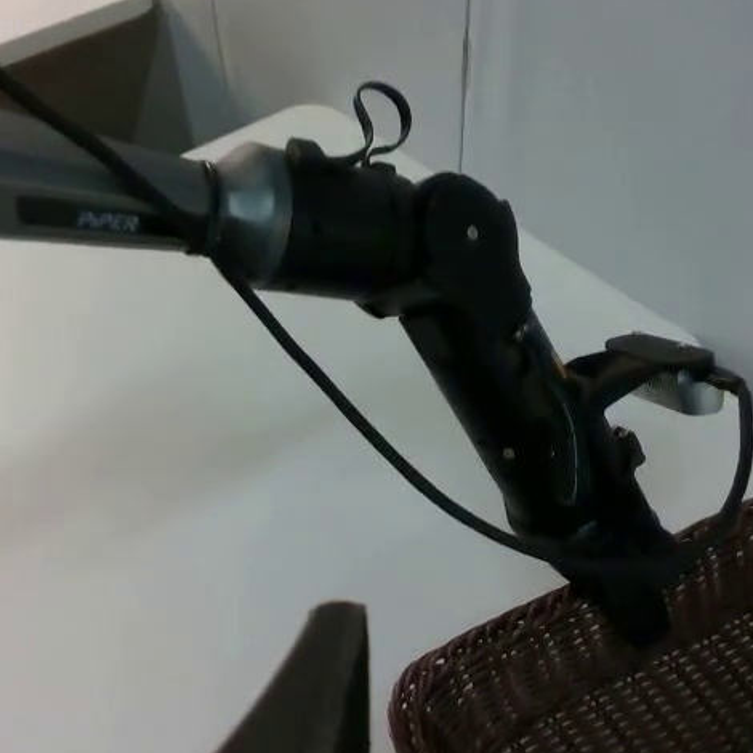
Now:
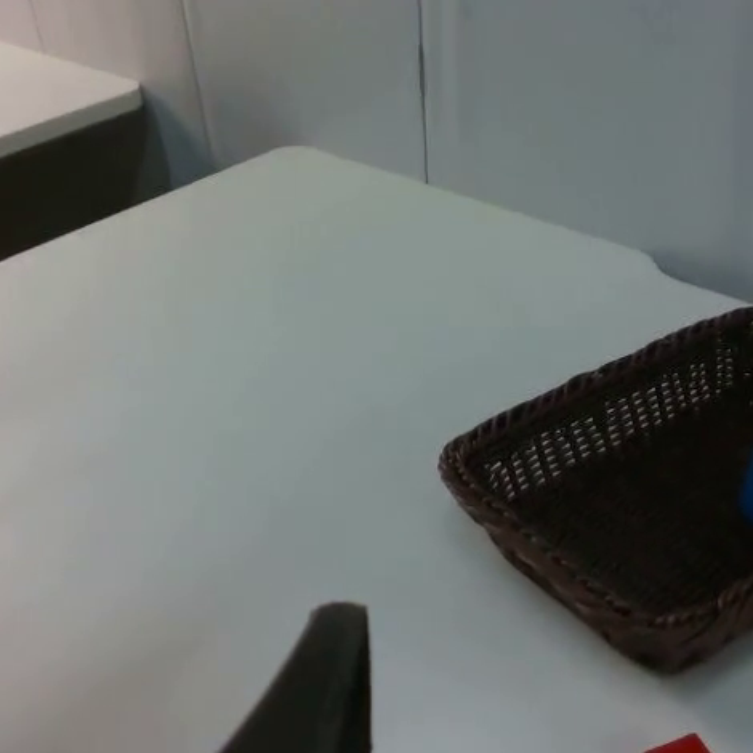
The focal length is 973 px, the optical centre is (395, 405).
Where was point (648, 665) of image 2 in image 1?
out of view
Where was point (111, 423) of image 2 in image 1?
[52, 524]
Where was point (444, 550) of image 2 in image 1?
out of view
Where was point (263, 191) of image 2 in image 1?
hidden
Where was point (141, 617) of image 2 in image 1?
out of view
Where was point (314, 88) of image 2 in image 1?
[343, 47]
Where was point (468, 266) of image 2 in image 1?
hidden
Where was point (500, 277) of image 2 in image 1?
hidden
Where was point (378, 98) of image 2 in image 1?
[414, 81]
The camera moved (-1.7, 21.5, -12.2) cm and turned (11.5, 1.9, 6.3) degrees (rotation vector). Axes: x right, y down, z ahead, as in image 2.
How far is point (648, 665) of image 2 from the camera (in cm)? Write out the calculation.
Match in image 1: out of view, so can't triangulate
Depth by eye ≈ 50.7 cm
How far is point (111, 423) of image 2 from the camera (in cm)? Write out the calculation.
Match in image 1: (52, 524)
Lens distortion: small
Corrected for the turn = (52, 524) rotated by (-11.5, -1.9, -6.3) degrees = (24, 775)
Shift in y = 775 - 423 = 352 px
Pixels from centre = 775 - 405 = 370 px
Depth = (focal length × move down - pixels from centre × move ahead) / shift = (973 × 21.5 - 370 × (-12.2)) / 352 = (20919.5 - (-4514)) / 352 = 25433.5 / 352 = 72.3 cm
